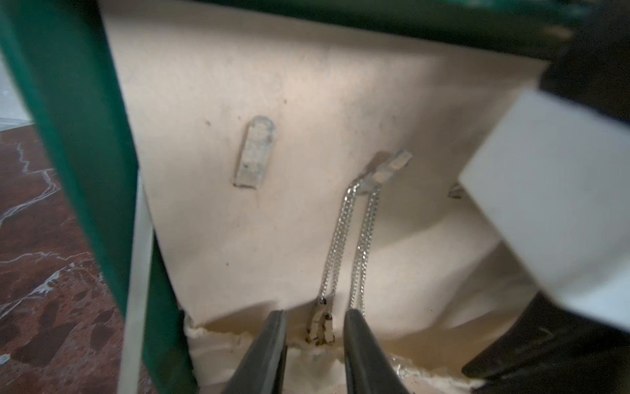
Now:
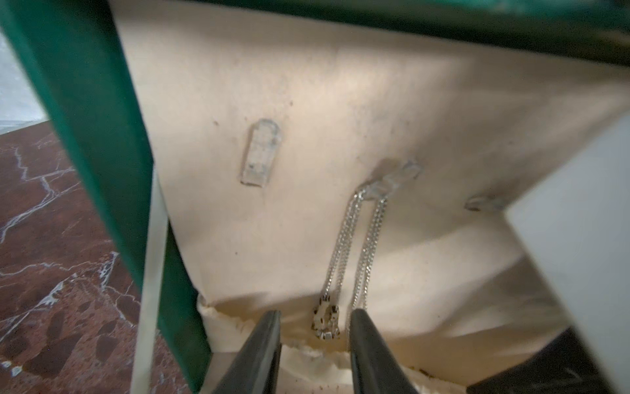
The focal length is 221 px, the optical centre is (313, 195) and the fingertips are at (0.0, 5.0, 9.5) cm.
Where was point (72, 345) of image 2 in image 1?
[66, 334]
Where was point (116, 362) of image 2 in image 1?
[111, 351]
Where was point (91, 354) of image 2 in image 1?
[85, 343]
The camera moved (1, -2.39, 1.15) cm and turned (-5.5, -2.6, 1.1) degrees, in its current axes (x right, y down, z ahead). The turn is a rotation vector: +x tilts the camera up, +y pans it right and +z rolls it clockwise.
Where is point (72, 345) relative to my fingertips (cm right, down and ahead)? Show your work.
In image 1: (66, 334)
Lens distortion: small
Corrected for the turn = (66, 334) rotated by (5.5, 2.6, -1.1) degrees = (101, 305)
Parallax in y = 305 − 345 = -40 px
Pixels from centre = 305 − 195 = 110 px
Depth = (focal length × move down − pixels from centre × move ahead) / parallax = (221 × (-2.39) − 110 × 1.15) / (-40) = (-528.19 − 126.5) / (-40) = -654.69 / (-40) = 16.4 cm
Right of the camera ≈ -18.0 cm
Down from the camera ≈ 10.5 cm
From the fingertips = (right, down, depth) − fingertips = (-18.0, 10.5, 16.4) − (0.0, 5.0, 9.5) = (-18.0, 5.5, 6.9) cm
Between the fingers? no
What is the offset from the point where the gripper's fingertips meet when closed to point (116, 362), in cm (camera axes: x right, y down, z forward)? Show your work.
In image 1: (111, 351)
Lens distortion: small
Corrected for the turn = (111, 351) rotated by (5.5, 2.6, -1.1) degrees = (142, 319)
Parallax in y = 319 − 362 = -43 px
Pixels from centre = 319 − 195 = 124 px
Depth = (focal length × move down − pixels from centre × move ahead) / parallax = (221 × (-2.39) − 124 × 1.15) / (-43) = (-528.19 − 142.6) / (-43) = -670.79 / (-43) = 15.6 cm
Right of the camera ≈ -14.0 cm
Down from the camera ≈ 11.1 cm
From the fingertips = (right, down, depth) − fingertips = (-14.0, 11.1, 15.6) − (0.0, 5.0, 9.5) = (-14.0, 6.1, 6.1) cm
Between the fingers? no
